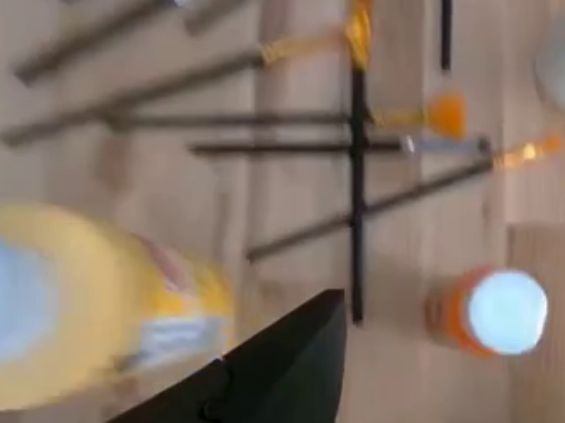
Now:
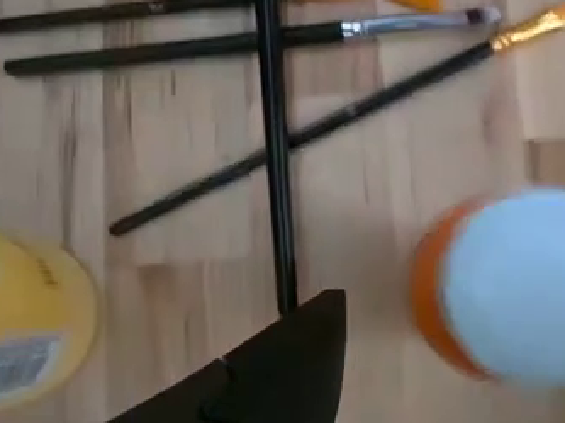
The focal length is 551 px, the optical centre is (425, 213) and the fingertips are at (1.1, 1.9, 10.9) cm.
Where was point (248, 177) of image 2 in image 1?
[334, 231]
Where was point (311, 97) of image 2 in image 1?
[376, 185]
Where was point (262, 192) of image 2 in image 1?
[344, 242]
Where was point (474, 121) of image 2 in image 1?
[477, 209]
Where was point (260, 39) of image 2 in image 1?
[353, 147]
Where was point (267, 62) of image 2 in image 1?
[354, 162]
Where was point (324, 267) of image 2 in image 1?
[375, 293]
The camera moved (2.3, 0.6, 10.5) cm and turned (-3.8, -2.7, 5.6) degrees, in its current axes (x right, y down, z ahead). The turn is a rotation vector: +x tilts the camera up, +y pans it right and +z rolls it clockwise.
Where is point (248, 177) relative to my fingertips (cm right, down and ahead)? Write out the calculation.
In image 1: (334, 231)
Lens distortion: small
Without the rotation = (334, 231) rotated by (3.8, 2.7, -5.6) degrees = (361, 202)
Shift in x = 361 − 248 = 113 px
Pixels from centre = 361 − 425 = -64 px
Depth = (focal length × move right − pixels from centre × move ahead) / shift = (551 × 2.3 − (-64) × 10.5) / 113 = (1267.3 − (-672)) / 113 = 1939.3 / 113 = 17.2 cm
Right of the camera = (x − centre x) × depth / focal length = (248 − 425) × 17.2 / 551 = -5.5 cm
Down from the camera = (y − centre y) × depth / focal length = (177 − 213) × 17.2 / 551 = -1.1 cm
Offset = (right, down, depth) − fingertips = (-5.5, -1.1, 17.2) − (1.1, 1.9, 10.9) = (-6.6, -3.0, 6.3) cm
Between the fingers? no
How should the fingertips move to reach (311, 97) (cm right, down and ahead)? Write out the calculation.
In image 1: (376, 185)
Lens distortion: small
Without the rotation = (376, 185) rotated by (3.8, 2.7, -5.6) degrees = (398, 152)
Shift in x = 398 − 311 = 87 px
Pixels from centre = 398 − 425 = -27 px
Depth = (focal length × move right − pixels from centre × move ahead) / shift = (551 × 2.3 − (-27) × 10.5) / 87 = (1267.3 − (-283.5)) / 87 = 1550.8 / 87 = 17.8 cm
Right of the camera = (x − centre x) × depth / focal length = (311 − 425) × 17.8 / 551 = -3.7 cm
Down from the camera = (y − centre y) × depth / focal length = (97 − 213) × 17.8 / 551 = -3.7 cm
Offset = (right, down, depth) − fingertips = (-3.7, -3.7, 17.8) − (1.1, 1.9, 10.9) = (-4.8, -5.6, 6.9) cm
Between the fingers? no
